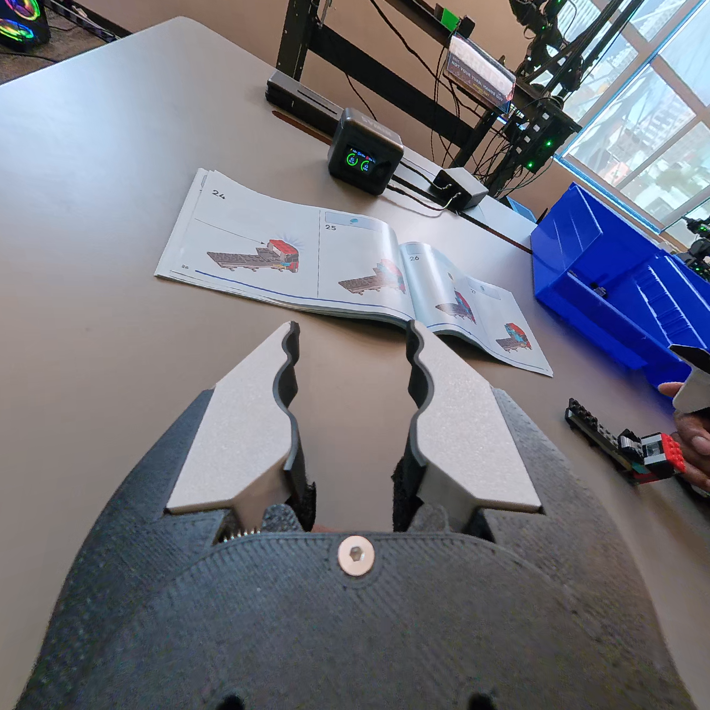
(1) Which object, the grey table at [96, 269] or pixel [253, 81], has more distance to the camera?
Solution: The more distant is pixel [253, 81].
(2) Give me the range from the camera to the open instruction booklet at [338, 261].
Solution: Estimated at 24.9 cm.
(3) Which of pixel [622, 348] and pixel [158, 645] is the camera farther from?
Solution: Pixel [622, 348] is deeper.
